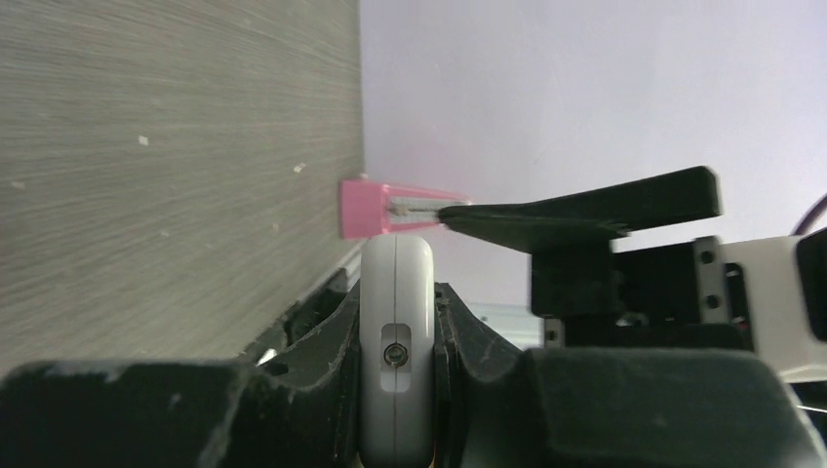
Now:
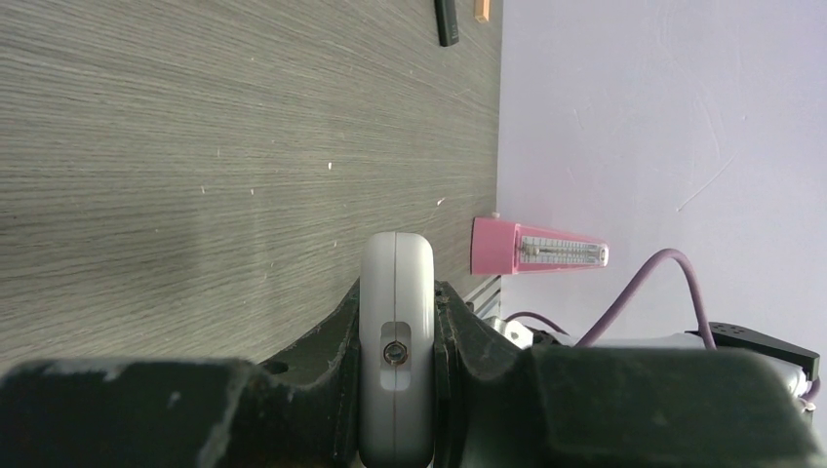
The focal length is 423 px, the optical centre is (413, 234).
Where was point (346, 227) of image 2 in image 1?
[178, 212]
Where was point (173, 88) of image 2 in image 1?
out of view
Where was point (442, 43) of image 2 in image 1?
out of view
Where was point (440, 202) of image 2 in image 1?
[299, 169]
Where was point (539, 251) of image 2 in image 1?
[408, 210]
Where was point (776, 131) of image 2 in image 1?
[607, 89]
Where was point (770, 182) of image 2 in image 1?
[603, 135]
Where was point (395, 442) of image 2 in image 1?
moved
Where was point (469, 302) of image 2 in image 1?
[342, 268]
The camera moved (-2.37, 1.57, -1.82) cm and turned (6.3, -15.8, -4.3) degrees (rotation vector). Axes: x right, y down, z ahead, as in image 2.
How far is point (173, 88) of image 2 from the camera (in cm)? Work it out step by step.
In image 1: out of view, so can't triangulate
Estimated depth ≈ 20.5 cm
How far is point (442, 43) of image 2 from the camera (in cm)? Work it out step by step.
In image 1: out of view, so can't triangulate
Estimated depth ≈ 49.7 cm
